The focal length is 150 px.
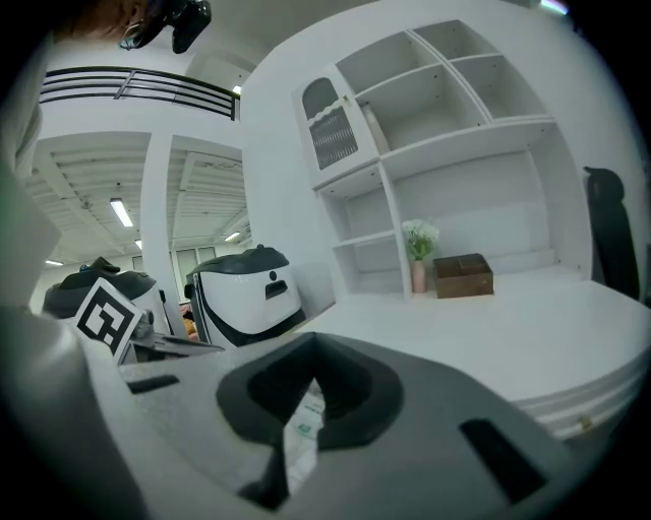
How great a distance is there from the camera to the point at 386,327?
1.197 ft

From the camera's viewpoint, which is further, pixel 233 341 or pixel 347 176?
pixel 233 341

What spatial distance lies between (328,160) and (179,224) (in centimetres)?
427.4

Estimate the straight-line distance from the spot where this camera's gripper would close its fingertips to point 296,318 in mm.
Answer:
826

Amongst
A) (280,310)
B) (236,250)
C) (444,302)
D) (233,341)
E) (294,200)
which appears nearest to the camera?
(444,302)

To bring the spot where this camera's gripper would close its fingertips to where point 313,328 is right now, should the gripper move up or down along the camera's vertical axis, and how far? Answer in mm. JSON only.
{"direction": "down", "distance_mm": 160}

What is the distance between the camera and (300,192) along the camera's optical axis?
3.244 feet

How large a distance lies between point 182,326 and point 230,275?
30.56 inches

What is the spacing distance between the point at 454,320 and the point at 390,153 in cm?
52.1

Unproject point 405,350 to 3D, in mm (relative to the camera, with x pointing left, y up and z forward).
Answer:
(-171, -182, 258)

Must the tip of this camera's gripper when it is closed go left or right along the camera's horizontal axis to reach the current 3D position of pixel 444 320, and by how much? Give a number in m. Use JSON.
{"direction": "right", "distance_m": 0.318}

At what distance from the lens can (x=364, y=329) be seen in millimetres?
385

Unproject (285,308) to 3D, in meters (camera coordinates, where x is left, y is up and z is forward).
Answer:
(0.190, -0.266, 0.812)

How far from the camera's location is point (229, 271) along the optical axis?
0.634 metres

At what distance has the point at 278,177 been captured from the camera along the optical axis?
3.593ft

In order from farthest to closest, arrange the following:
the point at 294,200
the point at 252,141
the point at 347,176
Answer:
the point at 252,141
the point at 294,200
the point at 347,176

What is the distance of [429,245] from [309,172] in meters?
0.558

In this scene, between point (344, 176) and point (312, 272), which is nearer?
point (344, 176)

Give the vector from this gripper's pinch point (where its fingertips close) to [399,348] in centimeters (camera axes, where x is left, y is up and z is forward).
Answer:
(-17.0, -13.1, 16.4)

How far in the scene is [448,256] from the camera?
1.799 feet

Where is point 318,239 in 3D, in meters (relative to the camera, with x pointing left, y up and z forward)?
(0.007, 0.132, 0.961)

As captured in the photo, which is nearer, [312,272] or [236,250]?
[312,272]

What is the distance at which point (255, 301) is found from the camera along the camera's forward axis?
66.9 centimetres

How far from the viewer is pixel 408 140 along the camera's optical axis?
54.6cm

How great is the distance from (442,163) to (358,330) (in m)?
0.712

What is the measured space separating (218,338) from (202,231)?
4579 mm

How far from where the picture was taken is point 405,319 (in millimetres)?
377
